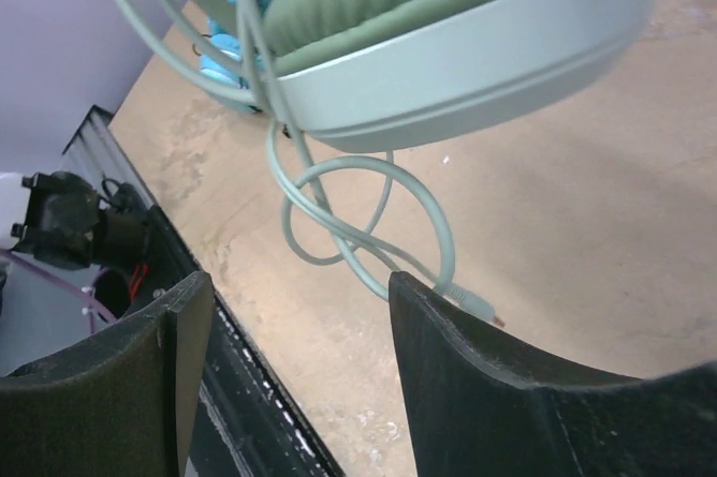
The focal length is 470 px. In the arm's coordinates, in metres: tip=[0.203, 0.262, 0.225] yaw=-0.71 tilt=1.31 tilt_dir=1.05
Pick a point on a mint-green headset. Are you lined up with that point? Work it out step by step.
Mint-green headset: at (414, 54)
Where the gripper would land if lowered vertically: (490, 343)
Gap right in the image: about 0.060 m (measured parallel to the ground, though from here the point appears left of the landing spot)
Gap up in the image: about 0.032 m
Image right, in the arm's axes = (cos(yaw), sin(yaw)) = (cos(-0.71), sin(-0.71)) = (0.758, -0.652)
Image up, in the arm's axes = (-sin(yaw), cos(yaw)) = (0.652, 0.758)
Move = gap right * image right + gap up * image up = 0.060 * (0.758, -0.652) + 0.032 * (0.652, 0.758) = (0.066, -0.015) m
Goal = tip + move = (0.203, 0.262) + (0.066, -0.015) = (0.269, 0.247) m
Length of the move = sqrt(0.066^2 + (-0.015)^2) = 0.068 m
Lined up (within 0.02 m)? 0.068 >= 0.02, so no
